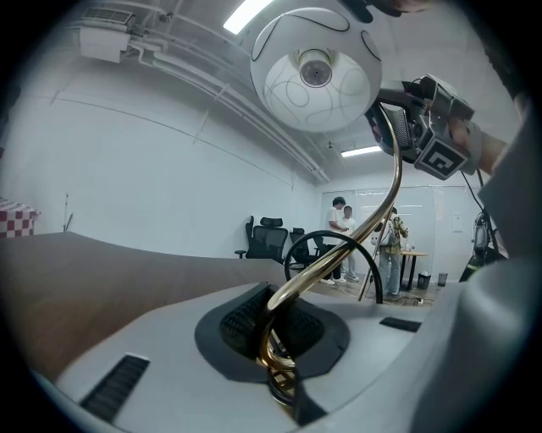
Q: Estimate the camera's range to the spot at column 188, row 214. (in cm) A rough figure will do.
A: Approx. 149 cm.
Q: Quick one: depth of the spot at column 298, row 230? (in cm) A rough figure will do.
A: Approx. 292 cm.
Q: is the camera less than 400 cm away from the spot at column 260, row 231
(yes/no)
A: Yes.
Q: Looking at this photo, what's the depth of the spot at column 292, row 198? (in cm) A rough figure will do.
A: Approx. 307 cm.
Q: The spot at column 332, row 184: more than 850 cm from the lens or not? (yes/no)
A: No.
